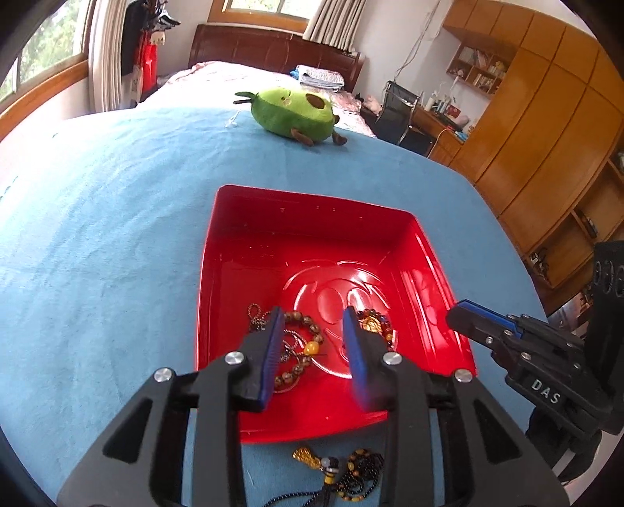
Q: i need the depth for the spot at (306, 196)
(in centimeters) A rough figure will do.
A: 25 centimeters.
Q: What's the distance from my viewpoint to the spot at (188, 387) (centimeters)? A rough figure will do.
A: 6 centimeters.
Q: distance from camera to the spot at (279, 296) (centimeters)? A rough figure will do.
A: 24 centimeters.
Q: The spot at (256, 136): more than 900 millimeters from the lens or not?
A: No.
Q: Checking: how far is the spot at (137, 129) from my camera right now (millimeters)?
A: 347 millimeters.
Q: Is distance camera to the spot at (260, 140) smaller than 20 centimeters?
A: No.
